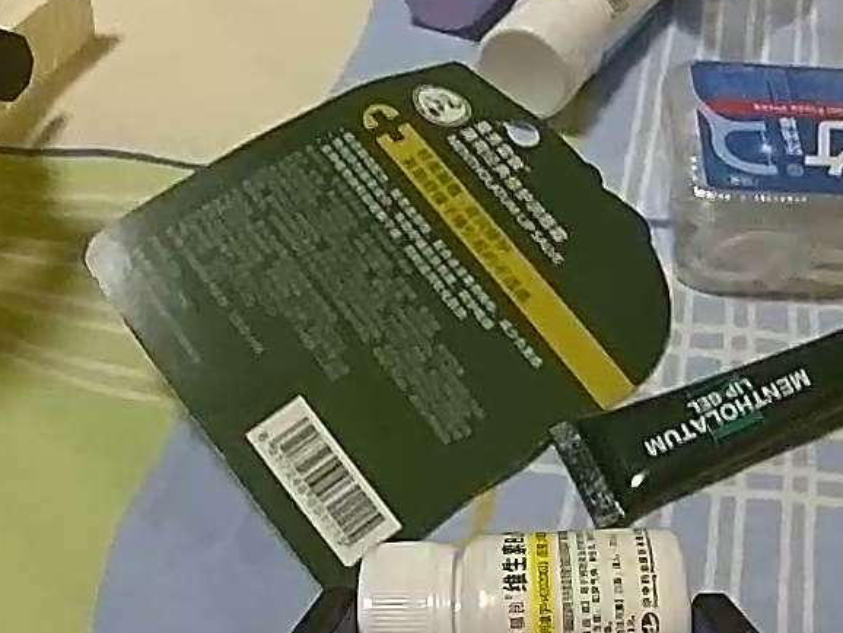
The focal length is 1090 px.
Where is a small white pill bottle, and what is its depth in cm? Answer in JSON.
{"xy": [522, 616], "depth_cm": 13.5}
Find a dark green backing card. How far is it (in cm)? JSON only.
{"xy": [384, 280], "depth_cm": 22.4}
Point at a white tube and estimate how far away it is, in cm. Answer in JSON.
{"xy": [585, 12], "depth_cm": 28.0}
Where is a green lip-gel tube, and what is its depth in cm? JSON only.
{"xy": [744, 420], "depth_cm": 21.5}
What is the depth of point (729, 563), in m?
0.21
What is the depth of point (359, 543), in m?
0.20
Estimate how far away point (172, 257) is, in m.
0.21
